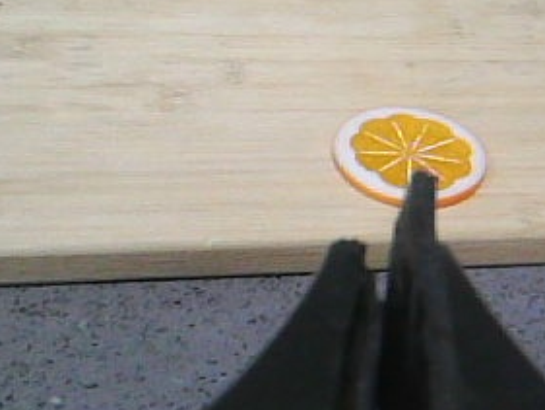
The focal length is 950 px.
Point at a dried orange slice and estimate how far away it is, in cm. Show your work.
Pixel: (390, 142)
Opposite edges: (334, 156), (483, 156)
Size in pixels = 483 - 334 = 149 px
Physical size: about 5.7 cm
Distance from the camera = focal length * physical size / size in pixels = 950 * 5.7 / 149 = 36.3 cm
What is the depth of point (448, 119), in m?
0.378
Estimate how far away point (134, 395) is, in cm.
28.2
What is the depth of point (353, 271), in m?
0.113
